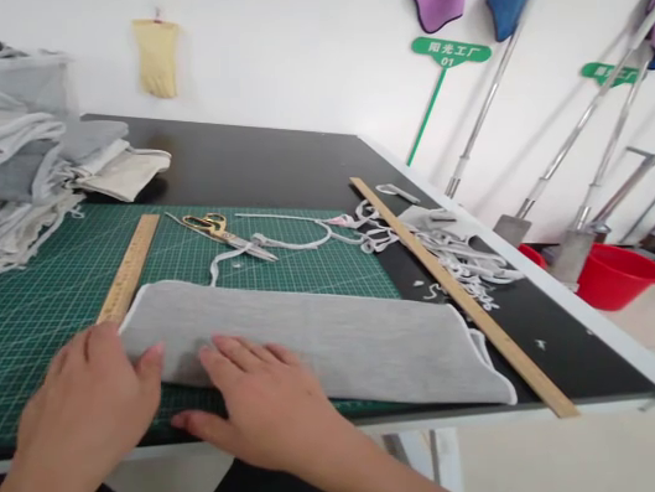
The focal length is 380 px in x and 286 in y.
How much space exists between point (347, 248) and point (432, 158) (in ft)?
3.766

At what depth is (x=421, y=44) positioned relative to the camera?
3.934 feet

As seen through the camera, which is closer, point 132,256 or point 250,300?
point 250,300

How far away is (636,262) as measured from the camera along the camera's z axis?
6.449 feet

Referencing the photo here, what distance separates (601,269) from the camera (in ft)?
6.380

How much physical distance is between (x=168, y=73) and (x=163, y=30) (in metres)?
0.169

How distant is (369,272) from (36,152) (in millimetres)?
520

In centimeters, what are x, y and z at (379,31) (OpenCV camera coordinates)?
(18.5, -98.2, 115.7)

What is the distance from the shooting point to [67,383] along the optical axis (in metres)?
0.298

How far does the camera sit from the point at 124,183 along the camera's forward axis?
0.672 meters

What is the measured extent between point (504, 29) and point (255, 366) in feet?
5.170

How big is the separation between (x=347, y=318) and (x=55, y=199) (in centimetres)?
54.4

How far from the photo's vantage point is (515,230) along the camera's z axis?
1.751 metres

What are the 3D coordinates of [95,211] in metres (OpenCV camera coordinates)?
(-0.400, -0.079, 0.634)

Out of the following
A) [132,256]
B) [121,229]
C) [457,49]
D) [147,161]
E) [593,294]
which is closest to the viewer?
[132,256]

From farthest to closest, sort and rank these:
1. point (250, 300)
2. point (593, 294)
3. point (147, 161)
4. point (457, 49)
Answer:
point (593, 294)
point (457, 49)
point (147, 161)
point (250, 300)

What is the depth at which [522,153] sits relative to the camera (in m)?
1.611

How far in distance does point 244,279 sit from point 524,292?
0.414 metres

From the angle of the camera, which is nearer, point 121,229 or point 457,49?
point 121,229

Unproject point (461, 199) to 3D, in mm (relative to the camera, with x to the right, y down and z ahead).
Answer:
(600, -282, 1717)

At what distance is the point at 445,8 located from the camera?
108.5 cm

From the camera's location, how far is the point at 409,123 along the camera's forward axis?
1451mm

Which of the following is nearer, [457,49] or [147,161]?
[147,161]
